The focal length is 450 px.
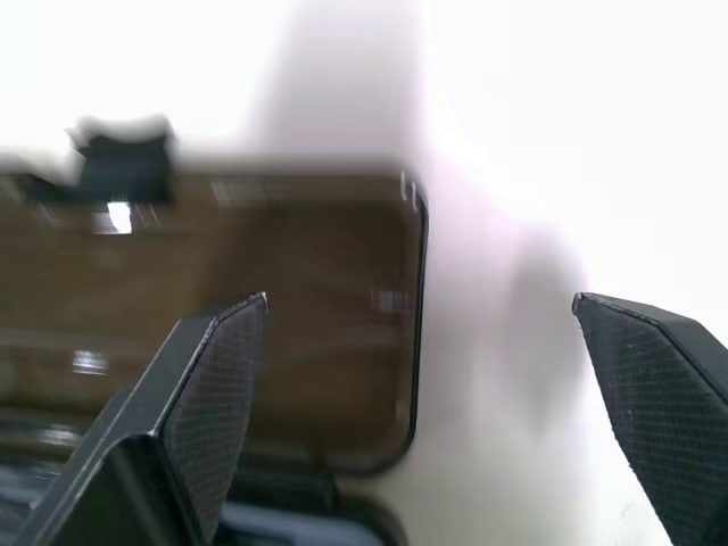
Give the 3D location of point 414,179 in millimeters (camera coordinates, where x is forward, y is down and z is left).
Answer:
(125, -26, -16)

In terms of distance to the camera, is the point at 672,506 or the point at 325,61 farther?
the point at 325,61

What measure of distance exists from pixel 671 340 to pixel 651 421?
0.015m

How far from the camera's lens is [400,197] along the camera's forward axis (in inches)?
4.92

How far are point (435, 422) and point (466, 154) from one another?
0.072 metres

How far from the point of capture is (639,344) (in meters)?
0.077

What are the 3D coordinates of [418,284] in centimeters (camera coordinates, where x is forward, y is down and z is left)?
(11.8, 0.3, -1.6)

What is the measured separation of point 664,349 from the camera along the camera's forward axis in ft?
0.231

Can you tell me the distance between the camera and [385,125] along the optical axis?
13.1 centimetres

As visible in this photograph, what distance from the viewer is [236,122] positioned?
0.138 meters

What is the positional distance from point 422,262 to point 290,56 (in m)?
0.079

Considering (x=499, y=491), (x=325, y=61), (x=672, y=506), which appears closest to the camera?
(x=672, y=506)

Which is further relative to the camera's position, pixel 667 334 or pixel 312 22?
pixel 312 22

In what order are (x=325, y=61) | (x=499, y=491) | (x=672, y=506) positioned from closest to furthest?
(x=672, y=506), (x=499, y=491), (x=325, y=61)

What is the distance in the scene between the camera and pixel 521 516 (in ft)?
0.338

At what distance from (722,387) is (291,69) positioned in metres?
0.132

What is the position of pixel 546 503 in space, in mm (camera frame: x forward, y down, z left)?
(103, 53, -44)

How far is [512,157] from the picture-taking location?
0.122m

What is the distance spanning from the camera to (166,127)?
0.139 m

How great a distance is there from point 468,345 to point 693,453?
0.177ft

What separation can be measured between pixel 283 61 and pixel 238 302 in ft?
0.294

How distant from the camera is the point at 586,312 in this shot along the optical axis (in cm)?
9.8
